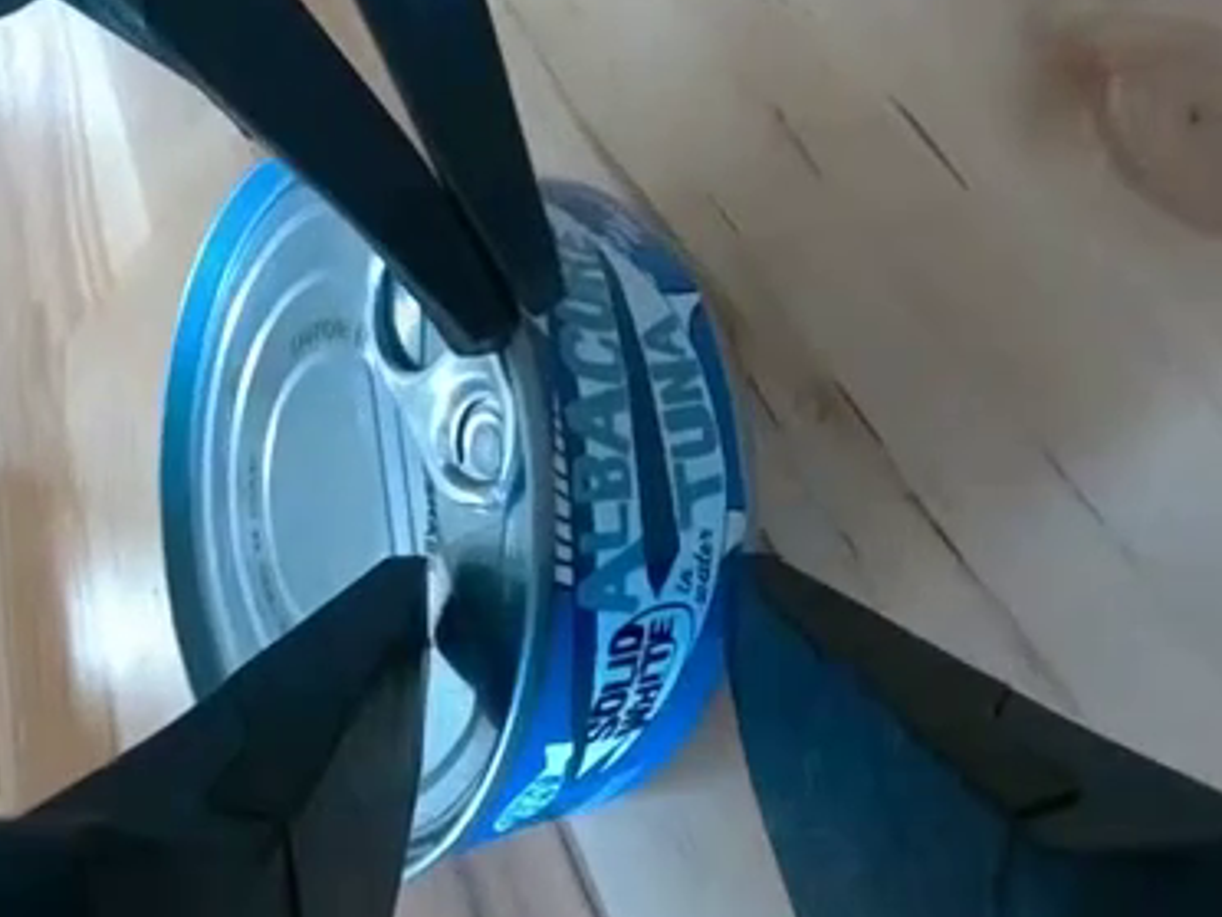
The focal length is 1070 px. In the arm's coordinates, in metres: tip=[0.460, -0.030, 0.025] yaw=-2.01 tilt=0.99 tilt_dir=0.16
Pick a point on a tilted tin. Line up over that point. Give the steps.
Tilted tin: at (454, 530)
Spot straight below the gripper: (591, 609)
Gap right in the picture ≈ -0.008 m
Gap up in the picture ≈ 0.007 m
Picture right, in the arm's axes = (cos(yaw), sin(yaw)) = (cos(-2.01), sin(-2.01)) = (-0.425, -0.905)
Picture up, in the arm's axes = (-sin(yaw), cos(yaw)) = (0.905, -0.425)
Move = gap right * picture right + gap up * picture up = -0.008 * (-0.425, -0.905) + 0.007 * (0.905, -0.425) = (0.010, 0.004) m
Target = tip + move = (0.460, -0.030) + (0.010, 0.004) = (0.470, -0.026) m
Distance to move = sqrt(0.010^2 + 0.004^2) = 0.011 m
Already lined up (within 0.02 m)? 0.011 < 0.02, so yes
